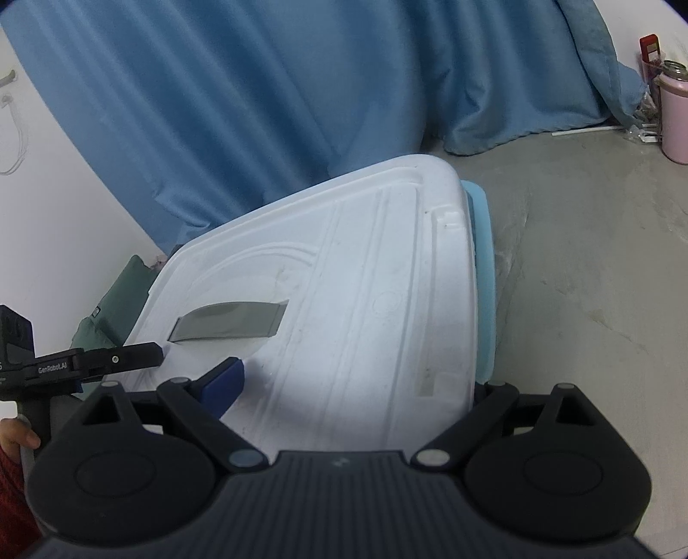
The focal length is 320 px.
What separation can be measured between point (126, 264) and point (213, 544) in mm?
1795

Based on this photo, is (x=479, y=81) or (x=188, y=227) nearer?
(x=479, y=81)

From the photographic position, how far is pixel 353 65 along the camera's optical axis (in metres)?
0.544

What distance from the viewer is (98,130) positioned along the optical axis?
747 mm

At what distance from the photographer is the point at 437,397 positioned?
0.314 ft

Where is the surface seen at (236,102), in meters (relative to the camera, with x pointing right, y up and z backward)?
(-0.261, 0.467, -0.671)

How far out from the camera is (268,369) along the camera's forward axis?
146 millimetres

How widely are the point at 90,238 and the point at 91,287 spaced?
0.821ft

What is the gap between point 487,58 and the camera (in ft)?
1.470

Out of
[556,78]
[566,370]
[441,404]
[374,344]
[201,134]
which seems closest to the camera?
[441,404]

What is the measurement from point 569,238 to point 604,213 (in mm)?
86

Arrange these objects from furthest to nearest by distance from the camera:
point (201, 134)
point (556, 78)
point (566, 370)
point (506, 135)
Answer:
point (201, 134) > point (506, 135) > point (556, 78) > point (566, 370)

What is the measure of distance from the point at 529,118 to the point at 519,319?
0.507m

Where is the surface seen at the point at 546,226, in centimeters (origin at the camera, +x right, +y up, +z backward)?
(30.4, 9.3, -39.7)

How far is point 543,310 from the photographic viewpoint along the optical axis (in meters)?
0.327

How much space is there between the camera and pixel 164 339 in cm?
21.2

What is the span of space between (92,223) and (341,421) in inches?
70.07

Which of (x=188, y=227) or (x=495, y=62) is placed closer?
(x=495, y=62)

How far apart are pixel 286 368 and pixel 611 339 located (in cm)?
33.9

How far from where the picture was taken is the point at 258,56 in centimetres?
61.9

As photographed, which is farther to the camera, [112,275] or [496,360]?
[112,275]

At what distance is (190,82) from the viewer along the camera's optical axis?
667 millimetres

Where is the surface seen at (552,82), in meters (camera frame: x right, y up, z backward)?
(0.442, 0.432, -0.452)
